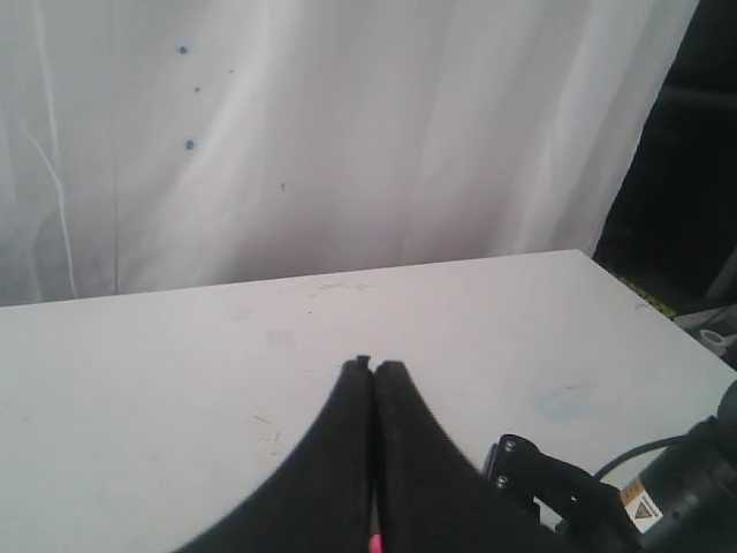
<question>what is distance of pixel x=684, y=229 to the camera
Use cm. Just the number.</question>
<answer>261.7</answer>
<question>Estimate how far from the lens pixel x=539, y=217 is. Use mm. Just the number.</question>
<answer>1016</answer>
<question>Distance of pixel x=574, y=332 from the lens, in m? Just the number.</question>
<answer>0.796</answer>
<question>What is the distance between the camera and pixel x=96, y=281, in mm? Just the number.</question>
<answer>730</answer>
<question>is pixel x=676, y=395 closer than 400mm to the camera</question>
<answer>No.</answer>
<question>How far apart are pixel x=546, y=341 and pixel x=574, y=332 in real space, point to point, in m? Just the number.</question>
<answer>0.061</answer>
